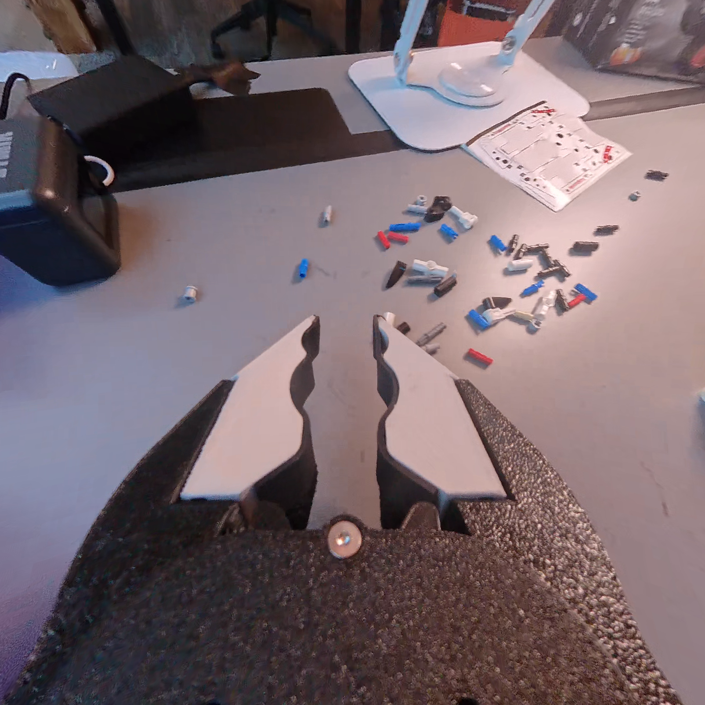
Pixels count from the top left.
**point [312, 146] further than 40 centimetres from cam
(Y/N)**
N

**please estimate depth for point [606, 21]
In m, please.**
0.339 metres

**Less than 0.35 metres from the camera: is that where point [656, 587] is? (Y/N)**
Y

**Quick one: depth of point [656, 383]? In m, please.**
0.186 metres

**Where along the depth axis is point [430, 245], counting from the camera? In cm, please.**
22.6 centimetres

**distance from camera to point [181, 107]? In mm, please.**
258 millimetres

